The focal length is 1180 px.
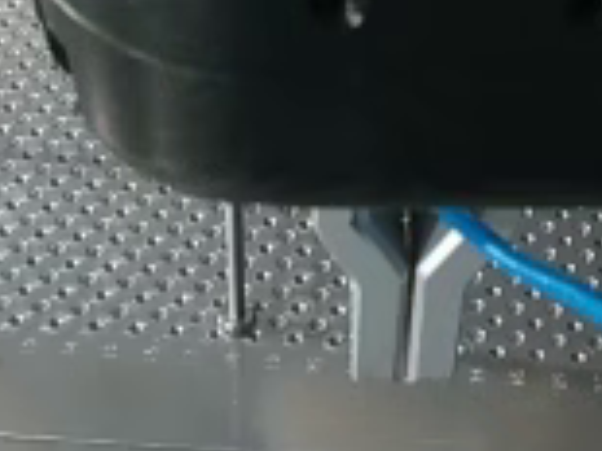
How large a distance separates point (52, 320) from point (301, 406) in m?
0.134

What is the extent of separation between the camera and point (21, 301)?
1.964 ft

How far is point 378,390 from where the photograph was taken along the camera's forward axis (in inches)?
22.18

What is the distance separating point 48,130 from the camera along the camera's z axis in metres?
0.693

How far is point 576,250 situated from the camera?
634 mm

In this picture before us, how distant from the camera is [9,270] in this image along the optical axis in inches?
24.19

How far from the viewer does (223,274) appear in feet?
2.025

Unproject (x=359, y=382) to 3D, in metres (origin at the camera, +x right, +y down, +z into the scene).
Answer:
(0.028, 0.076, 0.566)

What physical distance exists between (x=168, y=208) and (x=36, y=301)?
0.094 m

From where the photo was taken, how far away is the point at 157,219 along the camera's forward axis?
0.644m

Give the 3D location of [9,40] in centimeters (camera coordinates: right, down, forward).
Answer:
(-18.3, -11.6, 75.1)

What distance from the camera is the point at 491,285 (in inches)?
24.23

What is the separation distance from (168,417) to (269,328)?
7.2 cm

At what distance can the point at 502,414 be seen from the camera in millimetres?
557

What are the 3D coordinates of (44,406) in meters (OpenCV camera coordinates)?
(-0.121, 0.085, 0.553)
